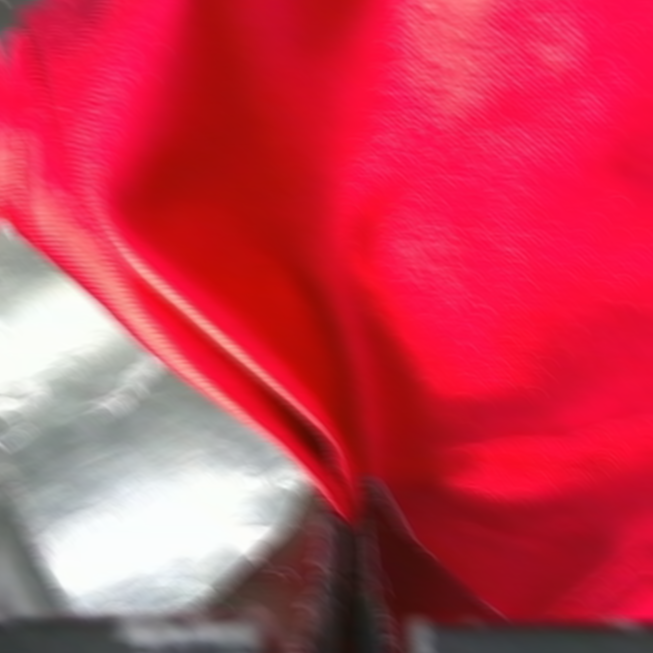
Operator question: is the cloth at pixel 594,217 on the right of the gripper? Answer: Yes.
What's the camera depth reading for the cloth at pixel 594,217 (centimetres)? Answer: Maybe 12 centimeters.
